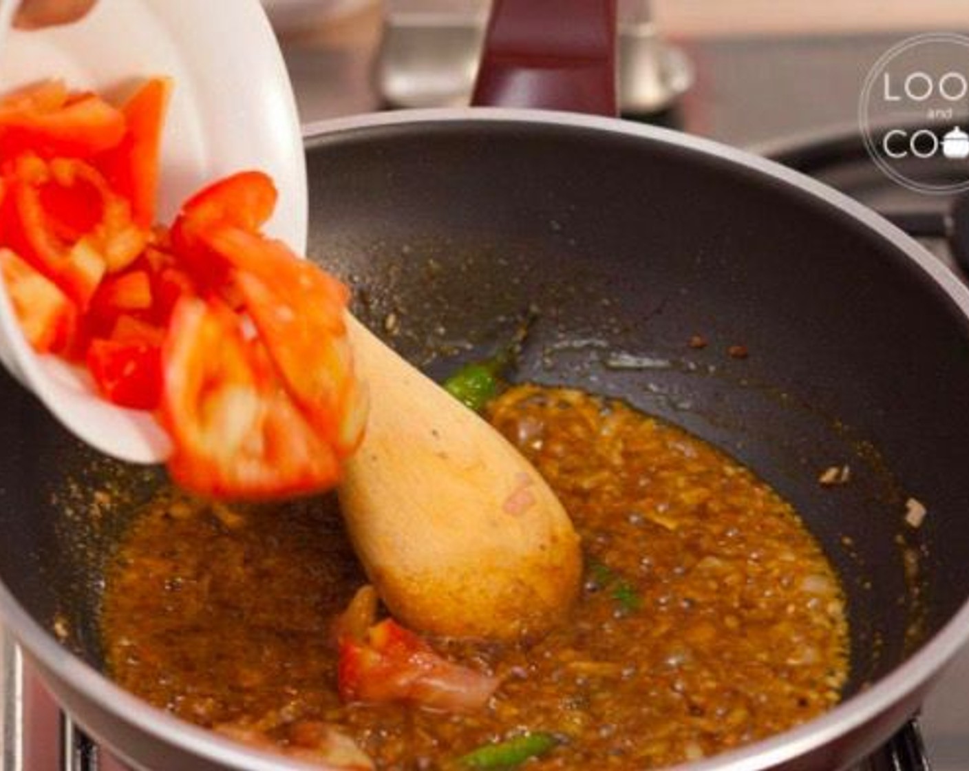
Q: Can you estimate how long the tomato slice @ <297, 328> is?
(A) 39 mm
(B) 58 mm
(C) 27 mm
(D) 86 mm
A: B
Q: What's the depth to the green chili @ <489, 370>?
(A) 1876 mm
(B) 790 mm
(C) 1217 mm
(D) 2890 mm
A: B
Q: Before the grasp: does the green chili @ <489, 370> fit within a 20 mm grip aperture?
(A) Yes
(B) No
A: A
